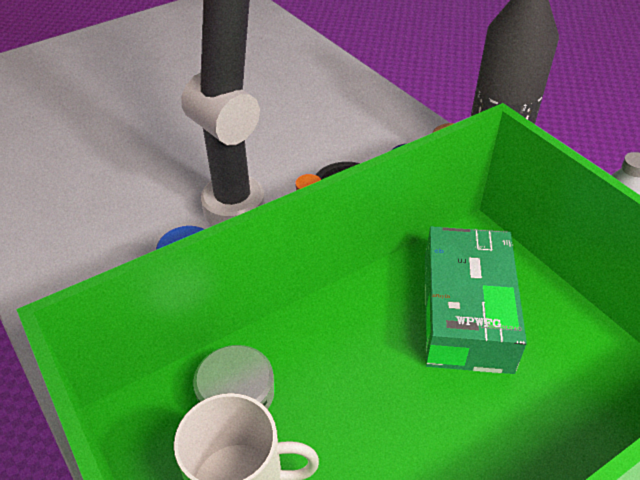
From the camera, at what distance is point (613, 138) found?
208.3 centimetres

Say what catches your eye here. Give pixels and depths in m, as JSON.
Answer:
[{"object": "can", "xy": [235, 374], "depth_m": 0.686}, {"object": "box", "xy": [472, 301], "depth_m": 0.720}]

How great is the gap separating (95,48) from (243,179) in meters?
0.586

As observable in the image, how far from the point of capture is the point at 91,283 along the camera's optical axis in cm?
60.2

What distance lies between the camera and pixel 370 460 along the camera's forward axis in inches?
25.76

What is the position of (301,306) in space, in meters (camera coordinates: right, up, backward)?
(-0.023, -0.082, -0.794)

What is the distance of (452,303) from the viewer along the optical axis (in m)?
0.718

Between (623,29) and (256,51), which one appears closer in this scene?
(256,51)

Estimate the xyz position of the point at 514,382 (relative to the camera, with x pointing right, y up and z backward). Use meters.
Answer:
(0.217, -0.159, -0.717)

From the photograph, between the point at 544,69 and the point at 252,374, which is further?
the point at 544,69

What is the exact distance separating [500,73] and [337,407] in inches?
17.95

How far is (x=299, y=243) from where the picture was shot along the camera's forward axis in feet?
2.402

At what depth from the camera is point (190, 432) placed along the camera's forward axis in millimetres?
596

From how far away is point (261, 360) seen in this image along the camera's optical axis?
698mm

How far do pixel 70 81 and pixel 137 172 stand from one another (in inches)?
12.20

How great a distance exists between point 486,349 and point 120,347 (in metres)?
0.390

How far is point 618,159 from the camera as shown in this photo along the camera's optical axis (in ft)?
6.585

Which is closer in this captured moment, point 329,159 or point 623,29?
point 329,159
